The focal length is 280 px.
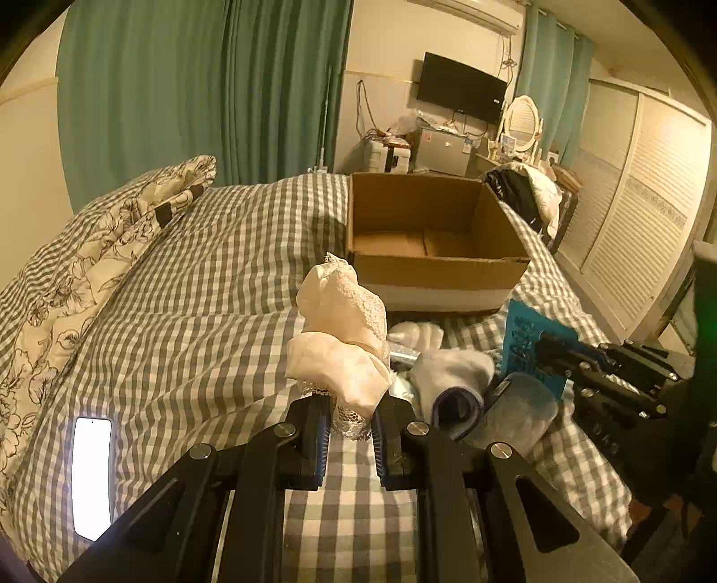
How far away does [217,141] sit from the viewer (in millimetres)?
1629

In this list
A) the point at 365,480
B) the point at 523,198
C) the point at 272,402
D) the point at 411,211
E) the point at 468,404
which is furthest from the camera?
the point at 523,198

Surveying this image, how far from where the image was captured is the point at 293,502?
124mm

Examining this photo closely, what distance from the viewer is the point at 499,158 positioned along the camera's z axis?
1.671 meters

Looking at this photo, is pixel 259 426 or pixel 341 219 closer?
pixel 259 426

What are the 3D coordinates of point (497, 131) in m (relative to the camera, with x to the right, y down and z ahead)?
(1.213, -1.425, 1.665)

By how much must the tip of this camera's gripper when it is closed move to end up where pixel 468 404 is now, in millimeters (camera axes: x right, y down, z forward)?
(83, 32, 38)

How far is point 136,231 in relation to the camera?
1.120 ft

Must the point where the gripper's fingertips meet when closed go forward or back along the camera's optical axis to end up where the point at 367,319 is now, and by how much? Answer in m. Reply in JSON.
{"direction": "back", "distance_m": 0.020}

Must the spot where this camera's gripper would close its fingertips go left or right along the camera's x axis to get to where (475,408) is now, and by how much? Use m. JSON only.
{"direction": "right", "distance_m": 0.085}

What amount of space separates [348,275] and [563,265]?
280.4 centimetres

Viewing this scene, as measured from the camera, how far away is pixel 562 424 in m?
0.170

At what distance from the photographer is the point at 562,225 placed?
72.45 inches

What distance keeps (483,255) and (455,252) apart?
0.048m

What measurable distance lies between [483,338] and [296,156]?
2120 mm

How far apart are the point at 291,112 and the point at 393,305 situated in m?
2.051

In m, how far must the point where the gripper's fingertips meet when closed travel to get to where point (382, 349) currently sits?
0.033

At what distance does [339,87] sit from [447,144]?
905mm

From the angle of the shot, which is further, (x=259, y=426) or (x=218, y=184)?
(x=218, y=184)

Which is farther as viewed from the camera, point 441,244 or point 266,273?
point 441,244

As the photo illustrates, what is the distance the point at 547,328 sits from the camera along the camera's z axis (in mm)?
154

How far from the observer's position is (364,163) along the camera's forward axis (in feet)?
5.708

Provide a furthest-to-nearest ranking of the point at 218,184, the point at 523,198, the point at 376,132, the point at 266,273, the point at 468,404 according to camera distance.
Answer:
the point at 218,184 → the point at 376,132 → the point at 523,198 → the point at 266,273 → the point at 468,404

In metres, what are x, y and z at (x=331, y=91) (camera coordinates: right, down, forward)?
(-0.127, -1.615, 1.601)

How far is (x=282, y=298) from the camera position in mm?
318

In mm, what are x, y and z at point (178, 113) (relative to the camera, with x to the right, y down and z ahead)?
(-911, -1039, 992)

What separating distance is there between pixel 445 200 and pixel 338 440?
0.381 m
